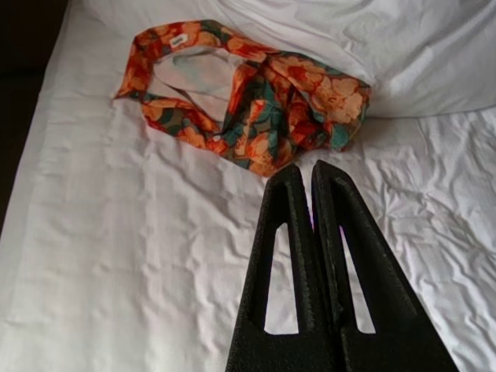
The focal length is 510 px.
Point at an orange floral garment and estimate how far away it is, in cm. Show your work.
Position in the image: (298, 103)
Endpoints: (216, 153), (263, 45)
Apparent size = sqrt((263 - 216)^2 + (153 - 45)^2) = 118 px
True size ≈ 20.0 cm
Depth = focal length * true size / apparent size = 510 * 20.0 / 118 = 86.4 cm
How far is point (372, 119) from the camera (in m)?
0.93
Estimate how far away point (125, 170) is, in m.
0.83
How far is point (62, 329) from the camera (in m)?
0.65
